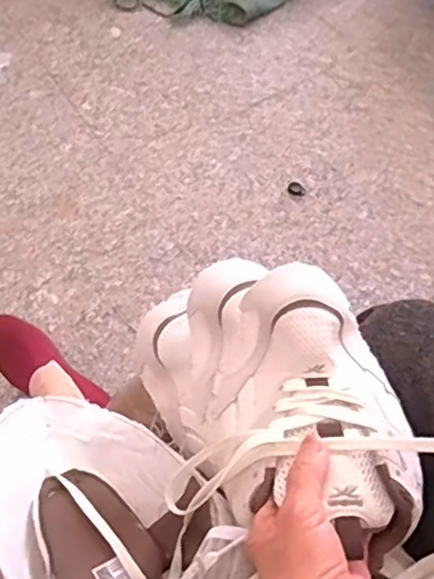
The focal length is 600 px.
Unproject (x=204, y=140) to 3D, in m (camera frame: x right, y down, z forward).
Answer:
(-0.026, -0.296, 1.198)

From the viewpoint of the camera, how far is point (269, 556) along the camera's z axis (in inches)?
12.66

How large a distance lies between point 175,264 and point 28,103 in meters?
0.527

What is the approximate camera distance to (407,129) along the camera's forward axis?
1190 millimetres

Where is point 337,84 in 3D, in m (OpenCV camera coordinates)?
(0.251, -0.429, 1.267)

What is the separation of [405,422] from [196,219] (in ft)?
2.412

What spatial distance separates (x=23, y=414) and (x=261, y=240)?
66.2 centimetres

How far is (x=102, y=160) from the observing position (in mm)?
1179

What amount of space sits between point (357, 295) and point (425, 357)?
0.569 metres

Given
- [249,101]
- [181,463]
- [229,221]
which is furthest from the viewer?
[249,101]

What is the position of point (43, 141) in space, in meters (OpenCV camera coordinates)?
(-0.350, -0.298, 1.214)

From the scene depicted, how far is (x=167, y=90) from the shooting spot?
1.282m

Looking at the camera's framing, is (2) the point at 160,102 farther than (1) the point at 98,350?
Yes

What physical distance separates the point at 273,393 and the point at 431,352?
12.5 cm

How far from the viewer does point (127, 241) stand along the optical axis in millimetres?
1075

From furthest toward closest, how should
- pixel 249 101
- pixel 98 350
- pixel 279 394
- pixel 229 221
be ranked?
pixel 249 101, pixel 229 221, pixel 98 350, pixel 279 394

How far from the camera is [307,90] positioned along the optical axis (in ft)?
4.125

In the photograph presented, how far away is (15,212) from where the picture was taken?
43.99 inches

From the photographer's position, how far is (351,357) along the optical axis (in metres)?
0.424

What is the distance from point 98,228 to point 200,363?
67.7cm

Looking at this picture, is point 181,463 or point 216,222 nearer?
point 181,463

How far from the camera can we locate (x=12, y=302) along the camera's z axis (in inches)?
39.88

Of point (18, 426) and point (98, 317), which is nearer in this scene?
point (18, 426)
